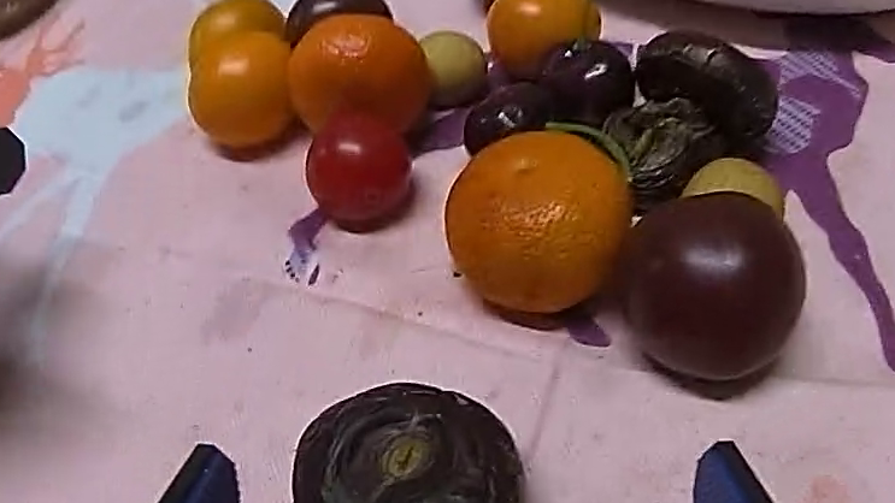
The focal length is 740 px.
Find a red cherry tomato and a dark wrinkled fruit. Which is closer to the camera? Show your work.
Red cherry tomato: pixel (359, 161), depth ≈ 19.5 cm
Dark wrinkled fruit: pixel (406, 481), depth ≈ 12.9 cm
Comparison: 12.9 < 19.5
Answer: dark wrinkled fruit
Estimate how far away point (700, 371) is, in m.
0.147
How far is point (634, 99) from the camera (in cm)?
21.1
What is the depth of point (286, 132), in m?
0.240
